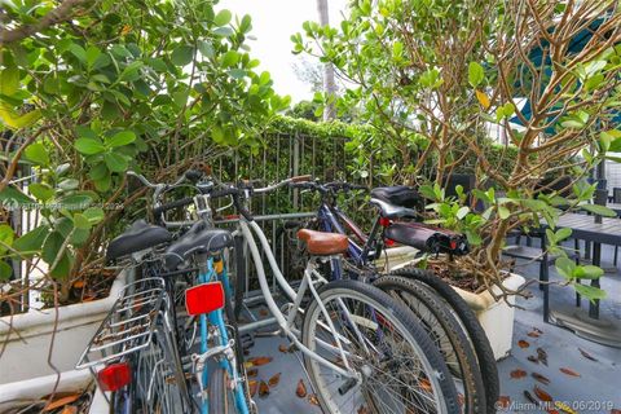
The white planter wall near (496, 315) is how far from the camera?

Around 183 cm

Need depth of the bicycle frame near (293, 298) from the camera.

Around 156 cm

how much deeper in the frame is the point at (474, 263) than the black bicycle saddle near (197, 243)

Around 82 cm

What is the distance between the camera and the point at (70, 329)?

Around 149 cm

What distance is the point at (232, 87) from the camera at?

Around 160 cm

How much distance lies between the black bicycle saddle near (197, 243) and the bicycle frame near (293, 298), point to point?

Around 60 cm

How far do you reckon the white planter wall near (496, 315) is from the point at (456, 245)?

Around 69 cm

